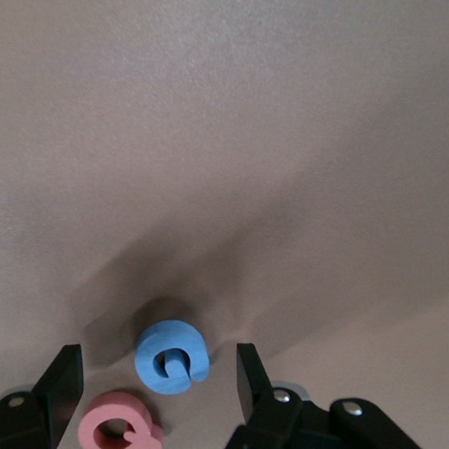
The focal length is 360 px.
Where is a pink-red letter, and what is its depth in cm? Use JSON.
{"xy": [121, 425], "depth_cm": 16.8}
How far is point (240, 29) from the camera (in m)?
0.131
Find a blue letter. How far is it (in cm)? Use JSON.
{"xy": [173, 354], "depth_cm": 15.0}
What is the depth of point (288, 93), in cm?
13.7
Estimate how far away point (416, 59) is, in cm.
13.6
